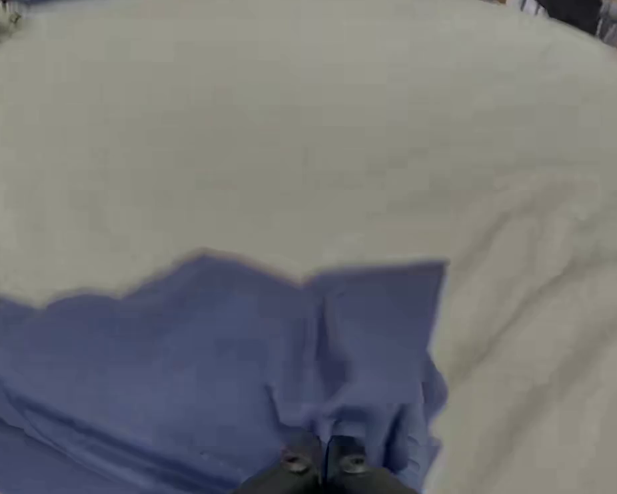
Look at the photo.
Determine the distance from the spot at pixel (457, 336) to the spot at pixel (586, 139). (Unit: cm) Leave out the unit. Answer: 33.0
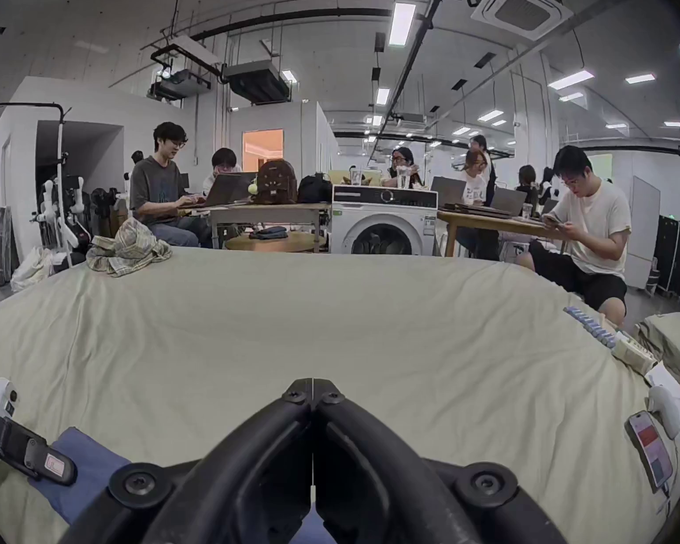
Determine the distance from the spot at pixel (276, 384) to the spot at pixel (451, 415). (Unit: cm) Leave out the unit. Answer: 23.4
